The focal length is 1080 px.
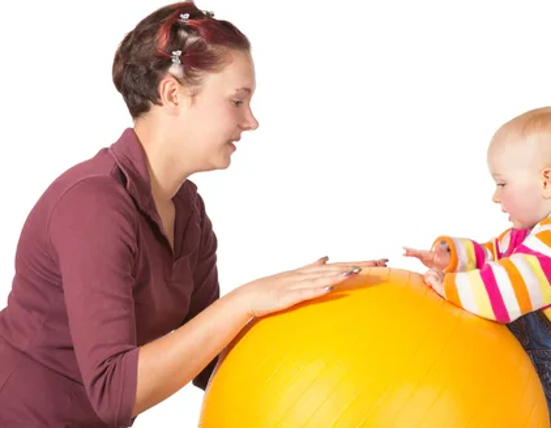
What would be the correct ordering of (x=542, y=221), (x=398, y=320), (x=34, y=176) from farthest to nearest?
(x=34, y=176)
(x=542, y=221)
(x=398, y=320)

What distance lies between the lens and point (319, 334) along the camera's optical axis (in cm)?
217

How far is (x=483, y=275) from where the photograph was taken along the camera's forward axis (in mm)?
2341

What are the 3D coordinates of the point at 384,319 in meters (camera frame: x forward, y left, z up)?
(2.19, -0.22, -0.21)

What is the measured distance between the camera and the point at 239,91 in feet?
8.28

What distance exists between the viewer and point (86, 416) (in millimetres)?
2408

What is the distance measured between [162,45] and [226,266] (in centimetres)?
279

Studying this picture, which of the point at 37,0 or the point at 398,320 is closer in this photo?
the point at 398,320

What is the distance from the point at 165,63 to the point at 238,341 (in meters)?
0.66

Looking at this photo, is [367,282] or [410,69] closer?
[367,282]

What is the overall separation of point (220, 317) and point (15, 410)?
0.51 meters

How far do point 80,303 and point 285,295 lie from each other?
1.37 feet

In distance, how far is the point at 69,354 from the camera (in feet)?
7.88

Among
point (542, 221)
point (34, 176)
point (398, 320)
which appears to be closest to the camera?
point (398, 320)

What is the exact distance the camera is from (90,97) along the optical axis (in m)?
5.22

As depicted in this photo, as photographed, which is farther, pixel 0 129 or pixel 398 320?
pixel 0 129

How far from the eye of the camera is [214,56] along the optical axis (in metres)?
2.48

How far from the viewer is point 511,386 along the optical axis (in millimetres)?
2199

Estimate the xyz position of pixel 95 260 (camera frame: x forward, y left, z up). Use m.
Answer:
(2.23, 0.37, -0.10)

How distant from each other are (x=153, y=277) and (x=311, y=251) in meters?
2.78

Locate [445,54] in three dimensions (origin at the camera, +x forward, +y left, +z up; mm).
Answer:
(5294, -835, 784)

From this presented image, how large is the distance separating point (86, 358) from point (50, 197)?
0.38 m

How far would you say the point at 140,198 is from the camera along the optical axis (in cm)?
241
